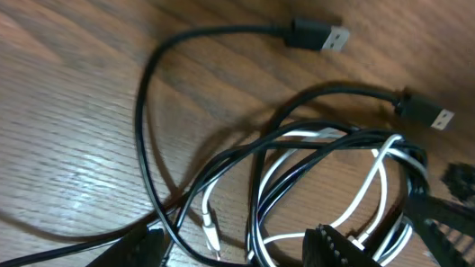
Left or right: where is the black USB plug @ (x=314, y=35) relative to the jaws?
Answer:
Right.
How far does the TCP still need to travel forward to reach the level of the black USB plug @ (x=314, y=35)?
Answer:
10 cm.
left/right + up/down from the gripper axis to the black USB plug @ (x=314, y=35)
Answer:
Right by 4 cm, then up by 5 cm.
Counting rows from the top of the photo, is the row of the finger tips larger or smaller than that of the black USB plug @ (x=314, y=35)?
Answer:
Larger.
